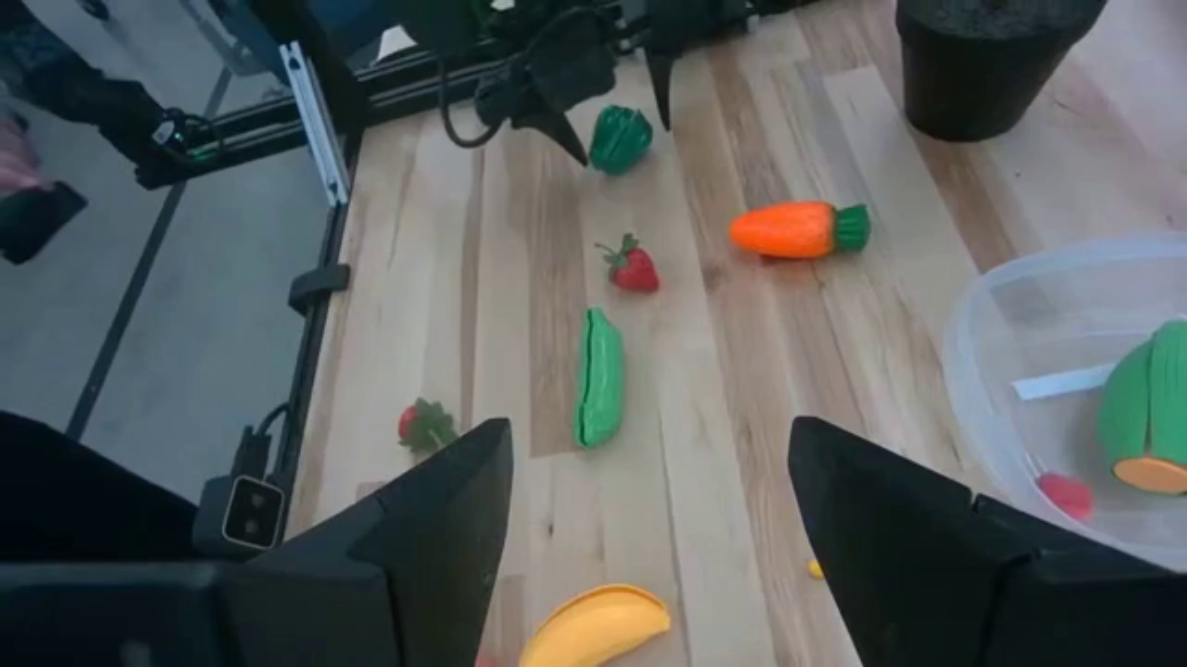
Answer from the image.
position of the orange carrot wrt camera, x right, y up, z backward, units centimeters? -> (13.7, 7.2, -40.5)
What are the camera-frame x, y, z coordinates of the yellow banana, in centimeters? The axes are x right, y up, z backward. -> (1.1, -14.6, -31.8)
